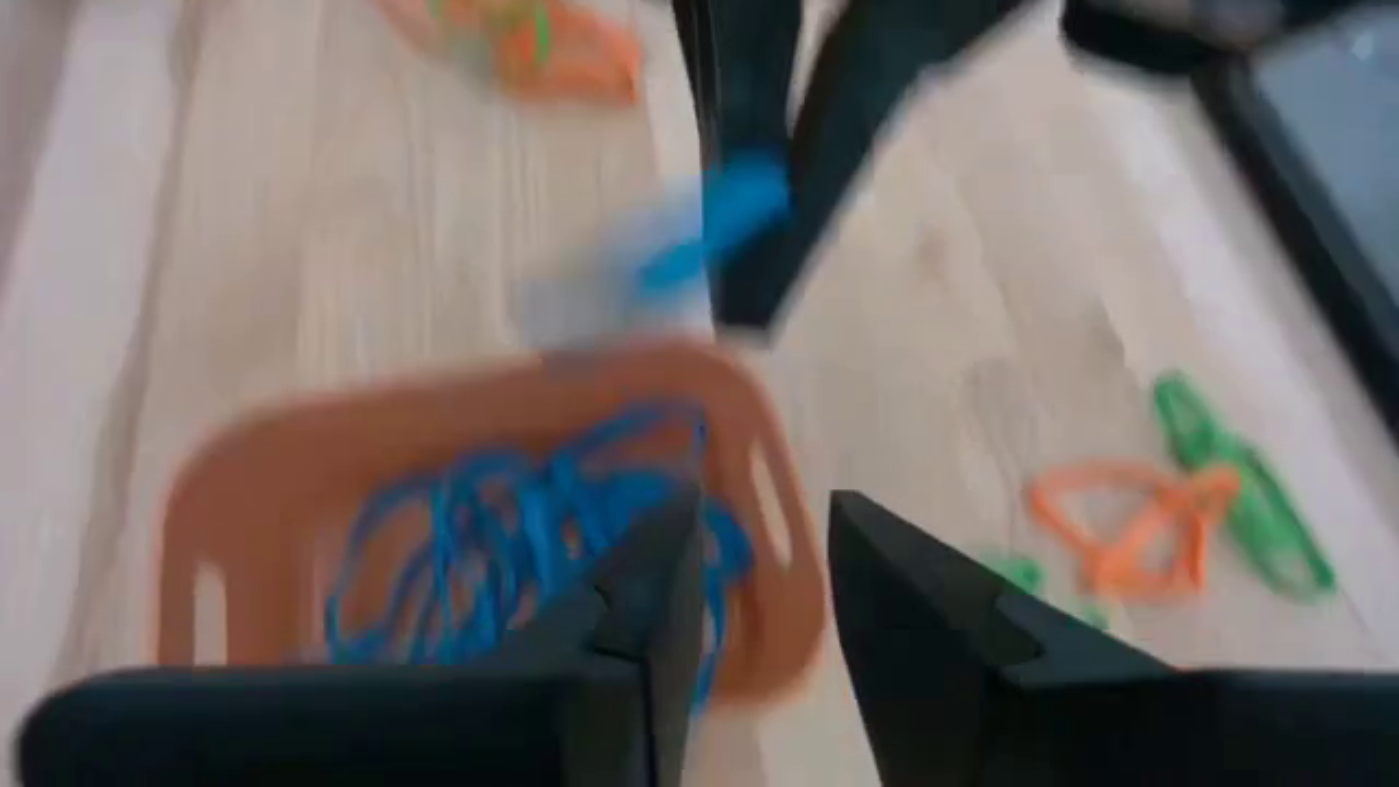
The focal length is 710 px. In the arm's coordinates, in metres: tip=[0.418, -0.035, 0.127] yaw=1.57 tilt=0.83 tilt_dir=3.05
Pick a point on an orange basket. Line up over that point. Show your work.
Orange basket: at (285, 477)
Going straight down, the gripper lands at: (693, 639)
Offset right in the picture ≈ -0.120 m
Offset up in the picture ≈ 0.036 m
Picture right, in the arm's axes = (cos(yaw), sin(yaw)) = (cos(1.57), sin(1.57)) = (0.001, 1.000)
Picture up, in the arm's axes = (-sin(yaw), cos(yaw)) = (-1.000, 0.001)
Move = offset right × picture right + offset up × picture up = -0.120 × (0.001, 1.000) + 0.036 × (-1.000, 0.001) = (-0.036, -0.120) m
Target = tip + move = (0.418, -0.035) + (-0.036, -0.120) = (0.382, -0.155) m
Distance to move = √((-0.036)² + (-0.120)²) = 0.125 m
Lined up to begin with (within 0.02 m)? 0.125 ≥ 0.02, so no
